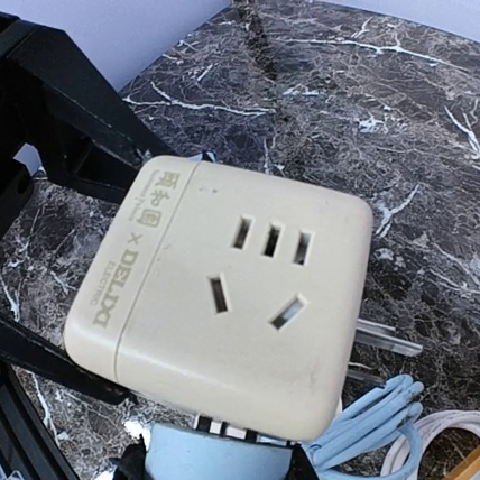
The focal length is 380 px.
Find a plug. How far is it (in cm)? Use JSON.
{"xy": [215, 307], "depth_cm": 7.2}
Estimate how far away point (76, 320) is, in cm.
7.3
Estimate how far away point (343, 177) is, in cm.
35.5
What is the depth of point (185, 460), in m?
0.07
